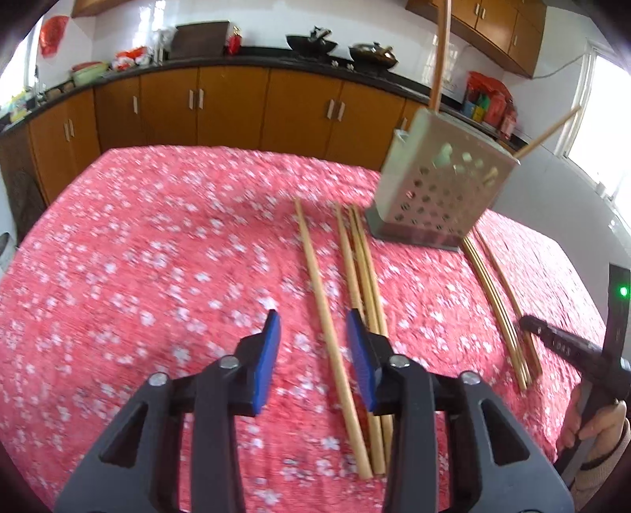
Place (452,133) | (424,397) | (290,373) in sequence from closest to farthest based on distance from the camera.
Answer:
(424,397) → (290,373) → (452,133)

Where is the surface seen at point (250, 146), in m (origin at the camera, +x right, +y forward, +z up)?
(-0.368, 1.257, 0.638)

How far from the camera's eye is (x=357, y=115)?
1.17 meters

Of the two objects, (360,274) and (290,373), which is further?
(360,274)

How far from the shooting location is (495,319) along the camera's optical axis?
20.9 centimetres

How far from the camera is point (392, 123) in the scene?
121.0cm

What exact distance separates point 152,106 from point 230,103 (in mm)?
486

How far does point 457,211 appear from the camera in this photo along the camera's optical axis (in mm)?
230

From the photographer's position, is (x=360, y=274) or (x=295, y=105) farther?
(x=295, y=105)

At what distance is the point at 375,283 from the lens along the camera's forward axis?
203 millimetres

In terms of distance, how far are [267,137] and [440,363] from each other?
53.62 inches

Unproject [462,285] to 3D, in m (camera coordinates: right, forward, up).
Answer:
(0.166, 0.234, -0.031)

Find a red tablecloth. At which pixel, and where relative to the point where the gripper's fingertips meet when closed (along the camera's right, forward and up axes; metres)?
(158, 245), offset (-0.141, 0.055, 0.046)

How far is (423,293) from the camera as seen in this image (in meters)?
0.21

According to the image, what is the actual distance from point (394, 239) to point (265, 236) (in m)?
0.14

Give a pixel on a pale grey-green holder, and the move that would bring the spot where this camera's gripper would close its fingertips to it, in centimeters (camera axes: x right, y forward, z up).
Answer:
[442, 190], offset (12.6, 7.9, 10.2)

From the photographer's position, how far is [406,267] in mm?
234

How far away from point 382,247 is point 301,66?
1190 mm

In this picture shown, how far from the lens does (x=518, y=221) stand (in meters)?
1.42
